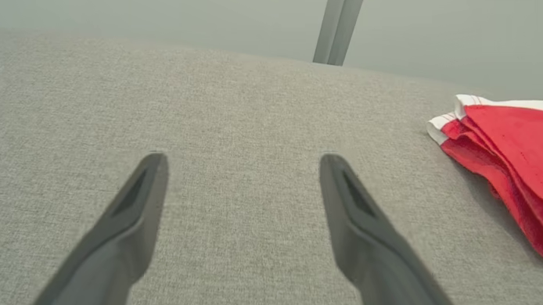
[request] Give me the range from the camera to the spot at pixel column 97, row 58. No need to be exact.
[reply] About 384 mm
[request] Give me the range from the camera to the spot at pixel column 372, row 285. No need to be exact.
[reply] About 77 mm
[request] Give me the range from the camera to the spot at pixel column 194, row 37. No need to be exact.
[reply] About 760 mm
